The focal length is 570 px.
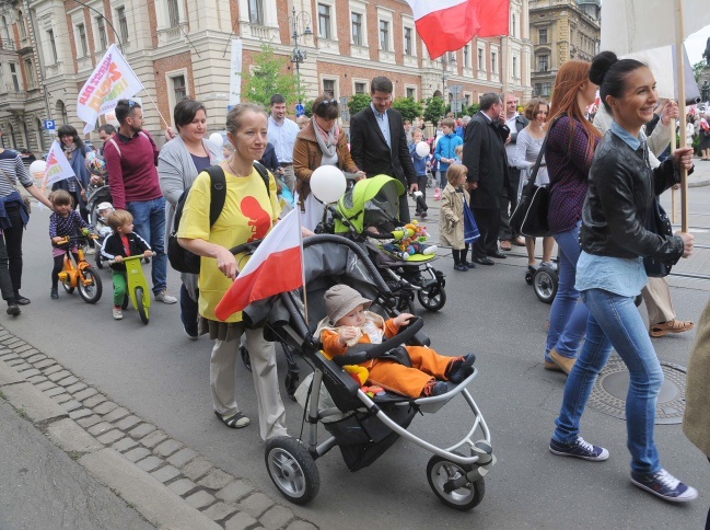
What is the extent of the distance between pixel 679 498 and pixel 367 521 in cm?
152

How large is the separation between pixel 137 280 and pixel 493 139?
479cm

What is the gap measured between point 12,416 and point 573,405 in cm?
379

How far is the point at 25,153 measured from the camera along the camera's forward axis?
42.7m

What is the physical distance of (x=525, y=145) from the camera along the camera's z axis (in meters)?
7.04

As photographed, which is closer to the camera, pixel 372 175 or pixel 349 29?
pixel 372 175

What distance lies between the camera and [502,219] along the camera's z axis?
851 cm

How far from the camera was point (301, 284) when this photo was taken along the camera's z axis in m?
3.03

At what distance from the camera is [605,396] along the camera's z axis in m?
3.91

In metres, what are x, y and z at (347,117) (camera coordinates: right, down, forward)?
(-0.41, -7.80, 30.12)

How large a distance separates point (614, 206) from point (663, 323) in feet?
8.85

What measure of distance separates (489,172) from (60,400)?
5.58 meters

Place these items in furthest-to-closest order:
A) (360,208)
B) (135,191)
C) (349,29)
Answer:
(349,29), (135,191), (360,208)

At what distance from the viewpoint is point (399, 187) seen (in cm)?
571

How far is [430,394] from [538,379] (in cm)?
191

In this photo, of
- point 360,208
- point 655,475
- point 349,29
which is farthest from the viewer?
point 349,29

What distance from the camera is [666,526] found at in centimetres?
264

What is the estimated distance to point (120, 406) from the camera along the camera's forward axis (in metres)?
4.25

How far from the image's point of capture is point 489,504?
9.49ft

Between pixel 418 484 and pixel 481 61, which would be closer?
pixel 418 484

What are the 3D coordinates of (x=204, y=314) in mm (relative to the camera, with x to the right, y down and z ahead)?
(-943, 311, 3547)

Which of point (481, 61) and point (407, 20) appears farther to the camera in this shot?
point (481, 61)

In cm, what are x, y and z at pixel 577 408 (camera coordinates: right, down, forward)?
(121, 78, 310)
